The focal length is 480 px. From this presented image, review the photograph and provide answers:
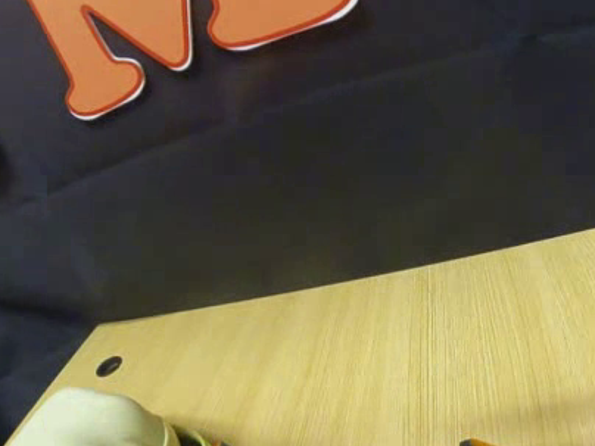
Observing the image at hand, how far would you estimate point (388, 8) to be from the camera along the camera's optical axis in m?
0.379

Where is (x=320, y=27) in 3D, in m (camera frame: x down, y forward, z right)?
(-0.204, 0.400, 0.018)

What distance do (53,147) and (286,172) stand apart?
0.304 meters

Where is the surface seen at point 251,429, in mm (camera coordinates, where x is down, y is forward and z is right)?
(255, 472, -55)

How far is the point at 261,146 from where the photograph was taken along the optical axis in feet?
1.640

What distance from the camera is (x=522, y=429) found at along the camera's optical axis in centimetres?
33.8

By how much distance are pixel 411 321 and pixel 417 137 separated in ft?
0.780

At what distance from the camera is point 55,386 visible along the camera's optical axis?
0.713 metres

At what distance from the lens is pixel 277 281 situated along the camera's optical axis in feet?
2.108

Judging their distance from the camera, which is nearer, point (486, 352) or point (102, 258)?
point (486, 352)

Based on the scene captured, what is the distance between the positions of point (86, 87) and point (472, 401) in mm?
548

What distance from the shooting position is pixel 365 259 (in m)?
0.593

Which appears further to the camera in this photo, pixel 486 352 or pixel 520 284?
pixel 520 284

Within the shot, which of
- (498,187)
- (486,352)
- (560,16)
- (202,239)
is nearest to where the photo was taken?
(560,16)

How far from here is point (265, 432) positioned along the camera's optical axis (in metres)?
0.459

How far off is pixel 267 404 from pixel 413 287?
0.244 meters

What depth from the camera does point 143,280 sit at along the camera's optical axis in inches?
26.81
